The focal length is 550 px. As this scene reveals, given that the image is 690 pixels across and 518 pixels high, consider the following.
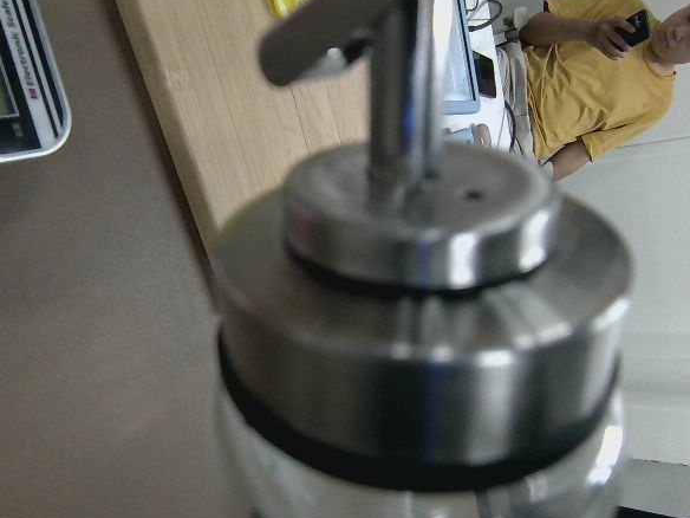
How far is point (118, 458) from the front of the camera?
28.0 centimetres

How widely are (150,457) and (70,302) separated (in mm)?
96

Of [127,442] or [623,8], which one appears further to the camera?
[623,8]

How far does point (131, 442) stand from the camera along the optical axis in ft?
0.943

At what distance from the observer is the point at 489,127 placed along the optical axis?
3.469 ft

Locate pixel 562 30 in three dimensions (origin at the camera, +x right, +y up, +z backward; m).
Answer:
(0.670, 0.703, -1.679)

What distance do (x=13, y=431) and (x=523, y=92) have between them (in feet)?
5.674

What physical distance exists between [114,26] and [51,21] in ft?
0.116

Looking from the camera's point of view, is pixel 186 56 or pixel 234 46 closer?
pixel 186 56

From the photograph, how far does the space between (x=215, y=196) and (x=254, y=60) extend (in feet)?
0.327

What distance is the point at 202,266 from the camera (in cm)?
33.3

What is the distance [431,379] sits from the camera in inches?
7.23

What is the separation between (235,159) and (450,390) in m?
0.212

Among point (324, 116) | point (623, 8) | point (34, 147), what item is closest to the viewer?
point (34, 147)

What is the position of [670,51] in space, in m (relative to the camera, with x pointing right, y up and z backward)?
(0.938, 0.598, -1.573)

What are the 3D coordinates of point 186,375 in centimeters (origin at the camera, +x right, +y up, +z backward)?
(-9.3, -6.8, -31.8)

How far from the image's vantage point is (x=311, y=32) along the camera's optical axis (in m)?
0.170

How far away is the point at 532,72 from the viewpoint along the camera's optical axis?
5.722 feet

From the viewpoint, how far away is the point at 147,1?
0.290 m

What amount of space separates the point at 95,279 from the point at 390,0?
0.656ft

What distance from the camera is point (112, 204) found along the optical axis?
0.285 metres

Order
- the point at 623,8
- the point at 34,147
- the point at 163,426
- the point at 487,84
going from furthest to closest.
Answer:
the point at 623,8
the point at 487,84
the point at 163,426
the point at 34,147

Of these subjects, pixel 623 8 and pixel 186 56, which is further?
pixel 623 8
